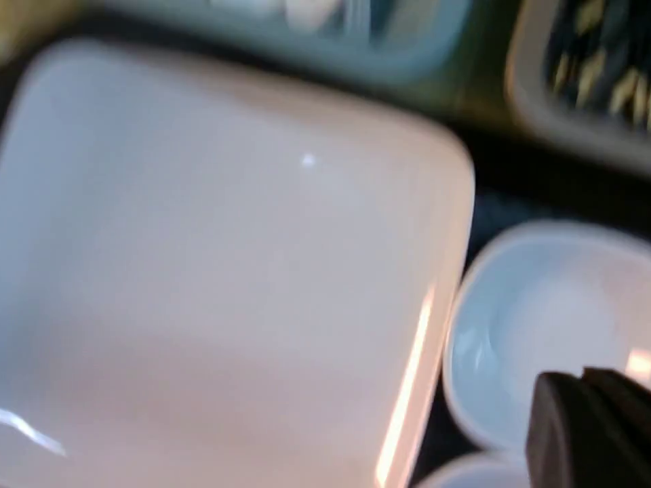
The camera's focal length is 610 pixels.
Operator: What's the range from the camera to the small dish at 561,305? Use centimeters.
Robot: Roughly 31.3 cm.
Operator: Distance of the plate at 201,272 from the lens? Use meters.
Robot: Roughly 0.319 m.
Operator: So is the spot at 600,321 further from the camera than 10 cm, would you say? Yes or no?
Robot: Yes.
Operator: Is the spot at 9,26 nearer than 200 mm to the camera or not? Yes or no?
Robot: No.
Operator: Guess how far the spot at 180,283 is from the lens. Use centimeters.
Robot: Roughly 31.9 cm.
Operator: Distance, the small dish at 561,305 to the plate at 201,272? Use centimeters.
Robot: Roughly 18.6 cm.
